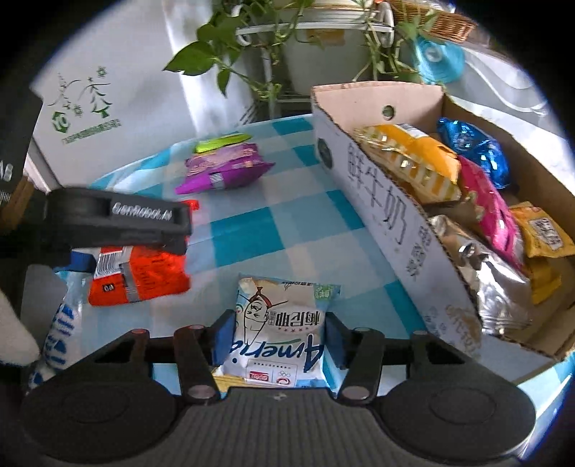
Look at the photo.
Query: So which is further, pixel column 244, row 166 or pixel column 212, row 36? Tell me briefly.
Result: I'd go with pixel column 212, row 36.
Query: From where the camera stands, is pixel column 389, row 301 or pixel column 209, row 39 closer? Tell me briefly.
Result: It's pixel column 389, row 301.
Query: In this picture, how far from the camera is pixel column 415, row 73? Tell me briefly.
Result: Pixel column 415, row 73 sits about 321 mm away.
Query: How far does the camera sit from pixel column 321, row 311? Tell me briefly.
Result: Its depth is about 130 mm.
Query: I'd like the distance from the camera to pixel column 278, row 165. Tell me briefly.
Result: About 298 mm.
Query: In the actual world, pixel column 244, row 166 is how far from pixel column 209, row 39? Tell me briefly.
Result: approx 272 mm
